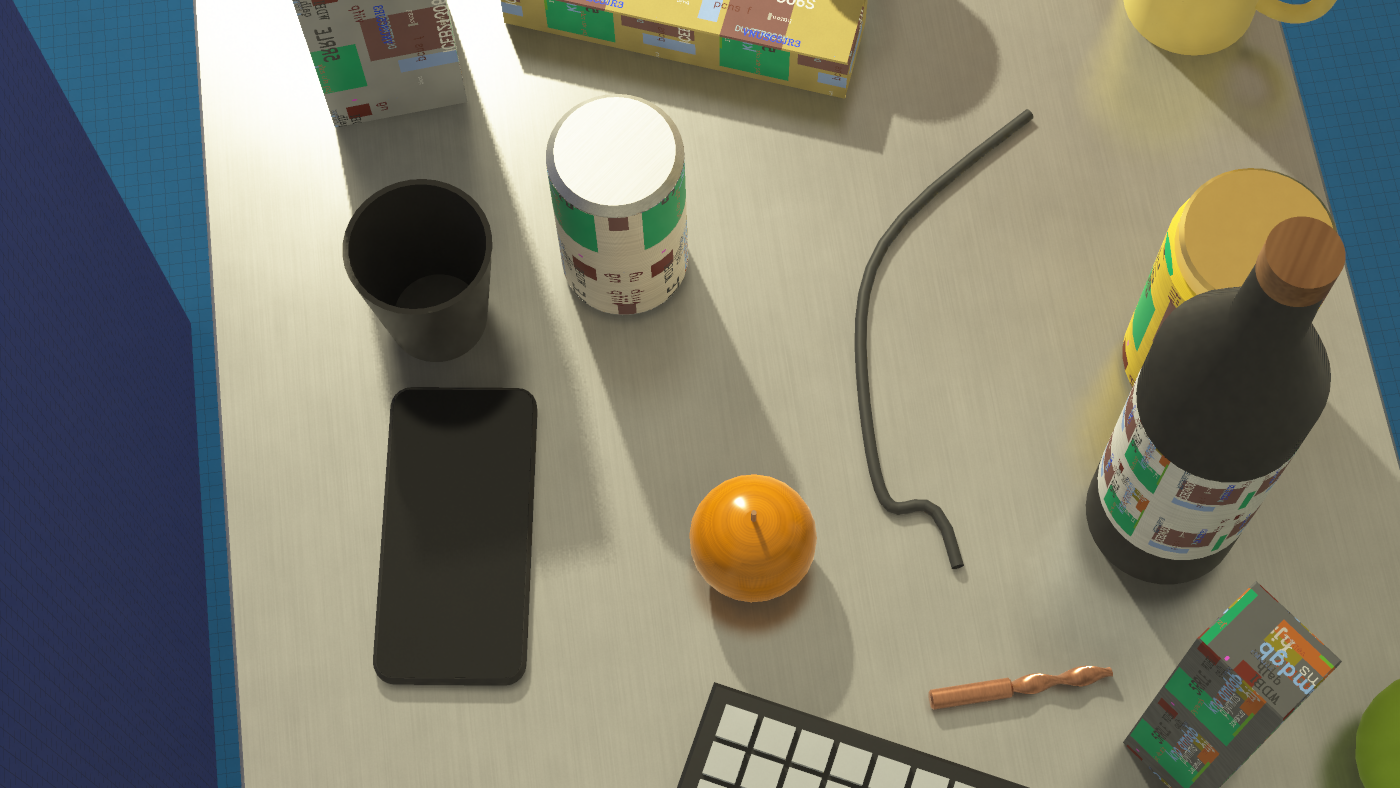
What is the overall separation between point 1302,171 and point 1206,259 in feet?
0.687

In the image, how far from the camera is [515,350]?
3.807 ft

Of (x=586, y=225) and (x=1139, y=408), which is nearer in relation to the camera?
(x=1139, y=408)

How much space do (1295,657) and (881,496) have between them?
0.269m

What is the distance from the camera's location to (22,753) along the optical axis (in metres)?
1.279

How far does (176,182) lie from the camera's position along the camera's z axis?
6.683 feet

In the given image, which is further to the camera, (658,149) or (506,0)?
(506,0)

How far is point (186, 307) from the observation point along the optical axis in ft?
6.531

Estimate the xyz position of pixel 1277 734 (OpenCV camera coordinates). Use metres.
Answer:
(0.278, 0.164, 1.081)

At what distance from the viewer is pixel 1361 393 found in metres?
1.146

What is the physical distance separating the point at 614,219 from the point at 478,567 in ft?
0.617

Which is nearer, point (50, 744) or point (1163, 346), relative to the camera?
point (1163, 346)

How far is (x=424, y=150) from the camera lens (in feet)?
3.952

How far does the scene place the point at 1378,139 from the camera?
2039 mm

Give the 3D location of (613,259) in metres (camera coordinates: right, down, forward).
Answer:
(-0.042, -0.066, 1.100)

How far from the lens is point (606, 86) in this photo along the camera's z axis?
121.8 cm

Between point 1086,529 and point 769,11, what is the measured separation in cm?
32.0
